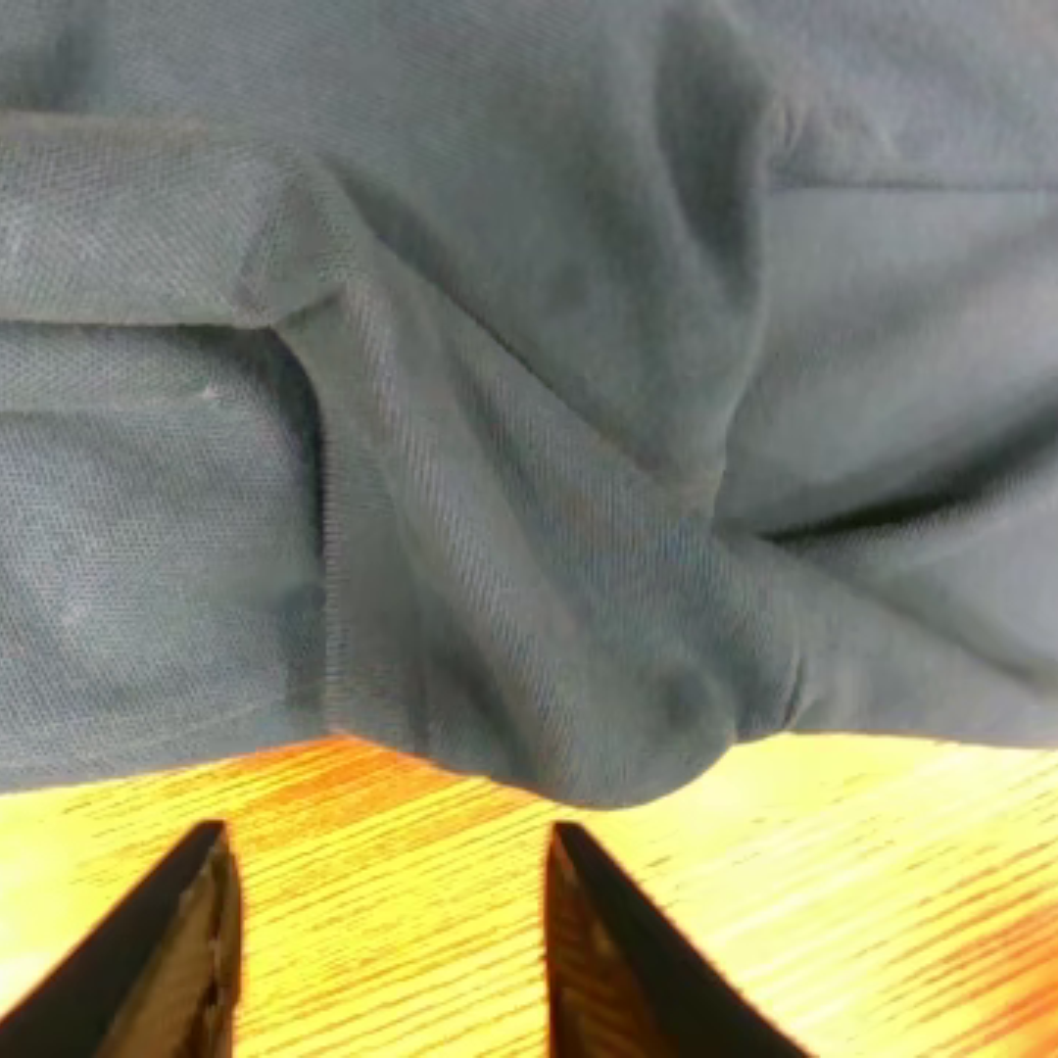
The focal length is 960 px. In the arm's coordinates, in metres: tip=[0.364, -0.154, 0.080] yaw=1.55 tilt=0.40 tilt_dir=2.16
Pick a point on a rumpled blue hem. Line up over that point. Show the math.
Rumpled blue hem: at (336, 504)
Spot straight below the gripper: (236, 607)
Gap right in the picture: about 0.017 m
Gap up in the picture: about 0.020 m
Picture right, in the arm's axes = (cos(yaw), sin(yaw)) = (cos(1.55), sin(1.55)) = (0.021, 1.000)
Picture up, in the arm's axes = (-sin(yaw), cos(yaw)) = (-1.000, 0.021)
Move = gap right * picture right + gap up * picture up = 0.017 * (0.021, 1.000) + 0.020 * (-1.000, 0.021) = (-0.020, 0.017) m
Goal = tip + move = (0.364, -0.154) + (-0.020, 0.017) = (0.344, -0.137) m
Distance to move = sqrt((-0.020)^2 + 0.017^2) = 0.026 m
Lined up before moving (within 0.02 m)? 0.026 >= 0.02, so no
